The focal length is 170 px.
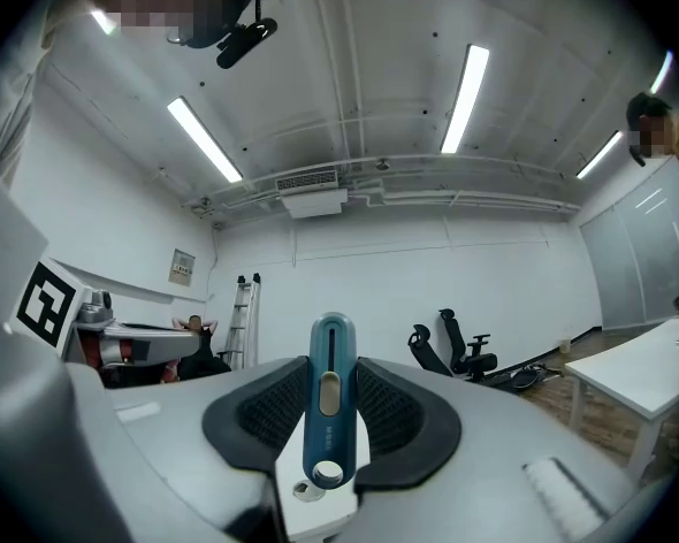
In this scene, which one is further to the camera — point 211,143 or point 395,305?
point 395,305

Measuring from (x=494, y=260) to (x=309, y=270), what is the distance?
31.101 ft

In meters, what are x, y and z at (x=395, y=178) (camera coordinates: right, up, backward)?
(2.905, 4.811, -8.479)

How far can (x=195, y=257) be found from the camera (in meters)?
8.321

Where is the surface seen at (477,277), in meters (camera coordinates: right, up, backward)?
(6.638, -0.241, -7.392)

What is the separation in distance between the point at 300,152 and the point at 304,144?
0.441 m

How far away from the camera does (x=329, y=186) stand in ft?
23.483

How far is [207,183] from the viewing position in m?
7.215

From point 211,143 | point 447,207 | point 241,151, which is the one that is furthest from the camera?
point 447,207

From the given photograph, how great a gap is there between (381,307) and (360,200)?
575.8cm

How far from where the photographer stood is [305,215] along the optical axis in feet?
28.637

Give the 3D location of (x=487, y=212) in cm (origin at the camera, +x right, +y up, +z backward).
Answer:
(849.9, 347.7, -837.0)

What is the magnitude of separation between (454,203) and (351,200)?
16.420 feet

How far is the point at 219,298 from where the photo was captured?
28.684 feet

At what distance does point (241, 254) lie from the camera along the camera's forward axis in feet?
31.062

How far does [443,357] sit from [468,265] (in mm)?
4509

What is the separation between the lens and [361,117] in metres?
5.171

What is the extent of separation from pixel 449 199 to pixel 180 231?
13658 mm

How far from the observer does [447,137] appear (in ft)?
14.498

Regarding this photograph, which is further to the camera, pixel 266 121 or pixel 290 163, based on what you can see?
pixel 290 163

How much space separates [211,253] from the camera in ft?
31.292

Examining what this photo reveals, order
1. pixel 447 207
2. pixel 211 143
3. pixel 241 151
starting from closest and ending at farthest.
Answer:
pixel 211 143 → pixel 241 151 → pixel 447 207

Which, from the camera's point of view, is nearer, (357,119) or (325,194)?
(357,119)
